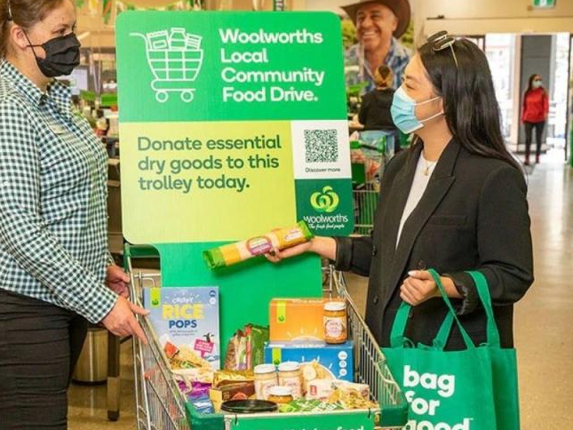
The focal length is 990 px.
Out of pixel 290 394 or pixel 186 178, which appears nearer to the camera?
pixel 290 394

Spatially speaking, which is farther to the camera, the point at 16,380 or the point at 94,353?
the point at 94,353

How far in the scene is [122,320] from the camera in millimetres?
2380

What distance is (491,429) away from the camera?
2.26 metres

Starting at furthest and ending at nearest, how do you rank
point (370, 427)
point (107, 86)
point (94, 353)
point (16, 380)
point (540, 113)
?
point (540, 113), point (107, 86), point (94, 353), point (16, 380), point (370, 427)

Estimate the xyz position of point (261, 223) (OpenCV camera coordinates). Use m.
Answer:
(-0.07, 0.02, 2.66)

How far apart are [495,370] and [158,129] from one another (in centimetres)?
105

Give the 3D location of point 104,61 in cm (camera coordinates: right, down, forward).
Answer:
(-178, -150, 962)

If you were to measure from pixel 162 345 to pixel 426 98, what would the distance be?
909mm

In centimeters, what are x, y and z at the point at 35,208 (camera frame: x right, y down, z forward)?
(-61, -2, 238)

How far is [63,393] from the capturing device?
254cm

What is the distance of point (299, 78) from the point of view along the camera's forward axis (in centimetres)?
269

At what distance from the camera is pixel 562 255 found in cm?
927

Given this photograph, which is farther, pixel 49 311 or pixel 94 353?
pixel 94 353

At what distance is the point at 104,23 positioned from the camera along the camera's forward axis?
9361mm

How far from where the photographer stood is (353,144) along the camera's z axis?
6965 mm

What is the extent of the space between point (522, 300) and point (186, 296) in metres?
5.15

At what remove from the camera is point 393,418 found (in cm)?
202

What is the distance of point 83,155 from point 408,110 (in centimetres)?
83

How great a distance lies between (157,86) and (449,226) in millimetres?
838

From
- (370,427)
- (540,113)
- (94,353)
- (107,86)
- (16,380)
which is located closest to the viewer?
(370,427)

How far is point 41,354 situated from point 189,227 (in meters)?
0.50

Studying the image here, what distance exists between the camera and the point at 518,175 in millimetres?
2437
